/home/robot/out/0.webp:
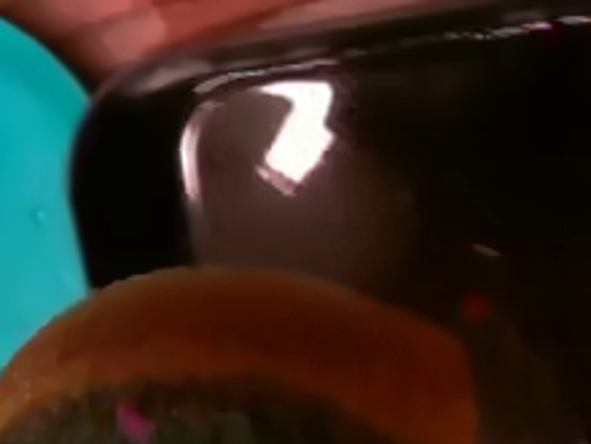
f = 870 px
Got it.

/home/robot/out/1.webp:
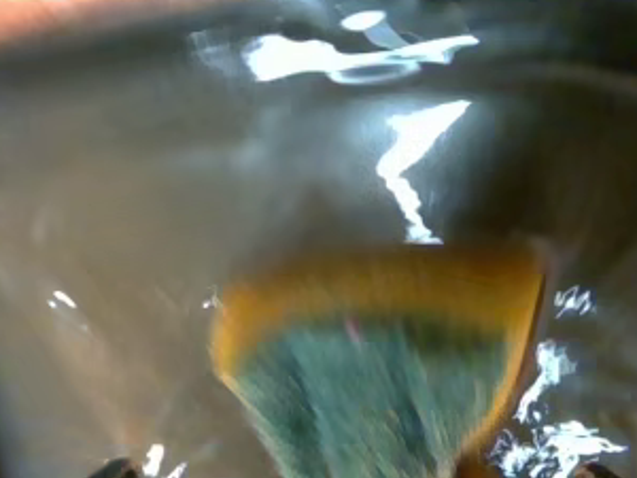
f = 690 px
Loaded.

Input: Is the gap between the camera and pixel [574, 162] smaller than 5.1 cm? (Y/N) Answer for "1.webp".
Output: N
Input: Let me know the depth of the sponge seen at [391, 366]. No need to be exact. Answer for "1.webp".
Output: ~10 cm
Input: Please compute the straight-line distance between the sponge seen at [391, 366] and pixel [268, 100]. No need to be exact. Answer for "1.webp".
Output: ~5 cm
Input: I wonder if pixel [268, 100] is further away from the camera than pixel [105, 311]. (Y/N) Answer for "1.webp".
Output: N
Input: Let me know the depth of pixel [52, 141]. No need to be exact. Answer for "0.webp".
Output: ~20 cm
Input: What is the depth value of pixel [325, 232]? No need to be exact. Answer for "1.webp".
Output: ~13 cm
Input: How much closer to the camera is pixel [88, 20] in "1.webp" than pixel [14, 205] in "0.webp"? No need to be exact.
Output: 8 cm
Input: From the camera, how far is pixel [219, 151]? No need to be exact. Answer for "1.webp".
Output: ~13 cm
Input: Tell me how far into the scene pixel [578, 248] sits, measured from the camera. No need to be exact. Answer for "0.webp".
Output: ~19 cm
